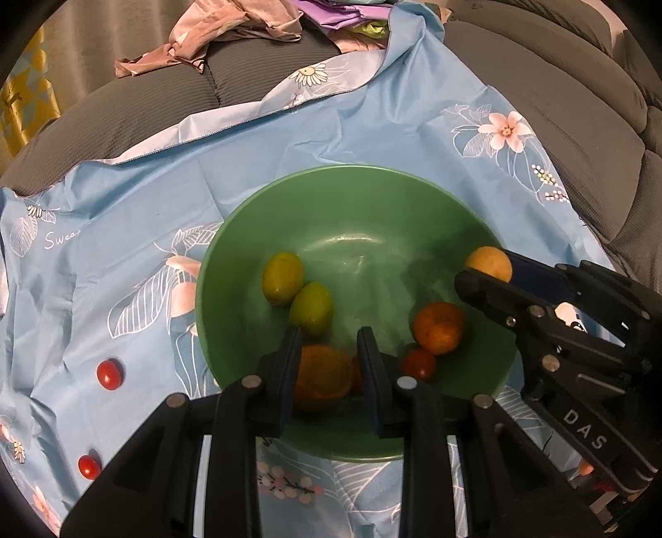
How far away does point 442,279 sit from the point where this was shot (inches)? 8.4 inches
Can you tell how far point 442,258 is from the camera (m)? 0.213 meters
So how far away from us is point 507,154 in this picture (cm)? 36.0 centimeters
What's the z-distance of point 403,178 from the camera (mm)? 196 millimeters
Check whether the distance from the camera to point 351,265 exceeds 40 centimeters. no
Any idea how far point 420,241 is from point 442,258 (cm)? 2.6 centimeters
